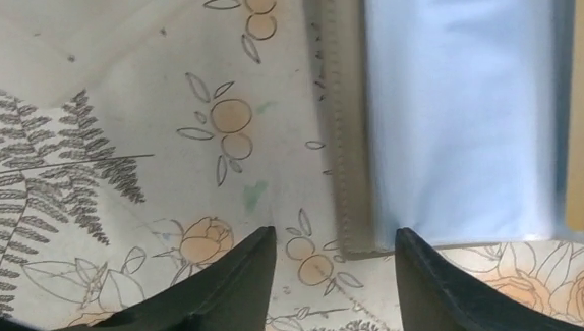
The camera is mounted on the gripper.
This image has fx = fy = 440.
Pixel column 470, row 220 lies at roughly 14.6 cm from the camera.
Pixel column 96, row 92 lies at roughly 14.2 cm from the camera.
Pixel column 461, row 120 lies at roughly 13.9 cm from the camera.
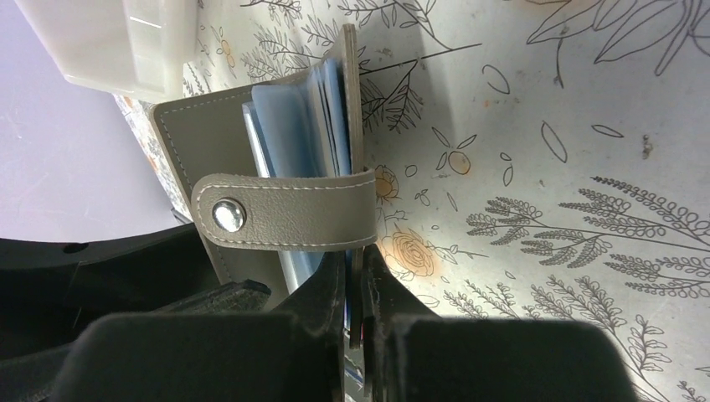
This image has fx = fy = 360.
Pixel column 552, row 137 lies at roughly 10.3 cm from the camera.
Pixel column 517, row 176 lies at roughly 11.7 cm from the camera.
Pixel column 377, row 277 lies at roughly 10.3 cm from the camera.
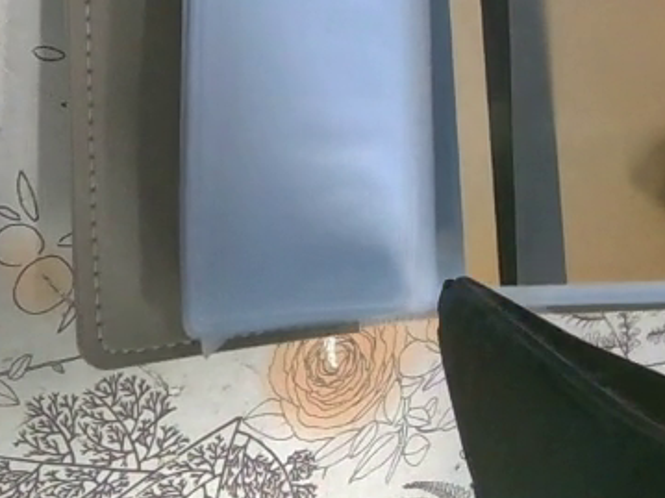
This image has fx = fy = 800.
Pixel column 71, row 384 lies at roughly 16.2 cm from the camera.
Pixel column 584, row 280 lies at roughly 16.3 cm from the camera.
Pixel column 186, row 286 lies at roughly 13.6 cm from the camera.
